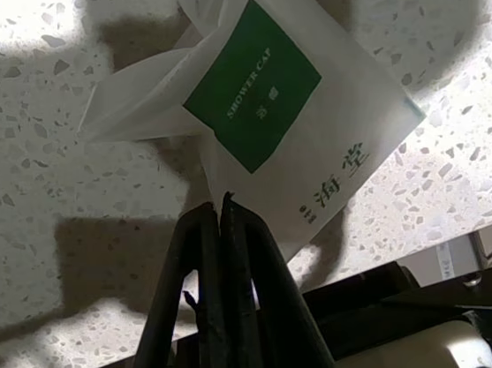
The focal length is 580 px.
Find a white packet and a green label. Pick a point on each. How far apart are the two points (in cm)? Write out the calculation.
White packet: at (298, 110), depth ≈ 13.7 cm
Green label: at (260, 82), depth ≈ 12.8 cm
Gap in the image plane ≈ 1.1 cm
Depth gap = 13.7 − 12.8 = 0.9 cm
Distance = √(gap in the image plane² + depth gap²) = √(1.1² + 0.9²) = 1.4 cm
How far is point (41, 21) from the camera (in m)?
0.150
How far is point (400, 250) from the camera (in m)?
0.194
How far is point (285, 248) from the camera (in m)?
0.161
